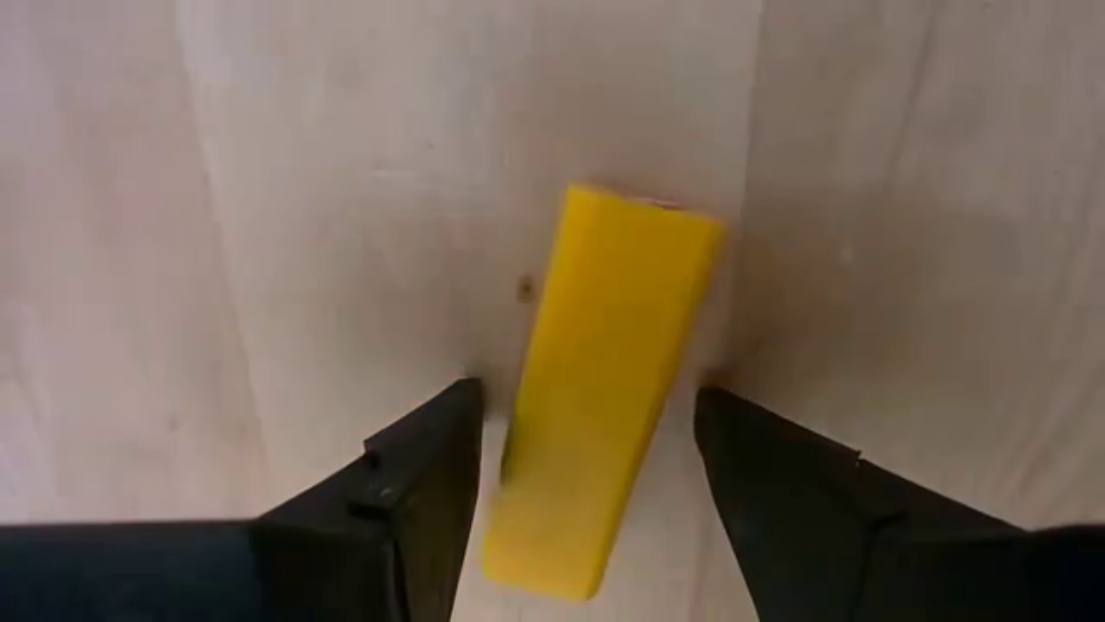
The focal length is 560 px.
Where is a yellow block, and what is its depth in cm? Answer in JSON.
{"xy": [634, 251], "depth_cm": 8.8}
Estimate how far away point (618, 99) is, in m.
0.090
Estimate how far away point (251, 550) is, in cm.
3.5
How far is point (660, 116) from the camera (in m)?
0.091
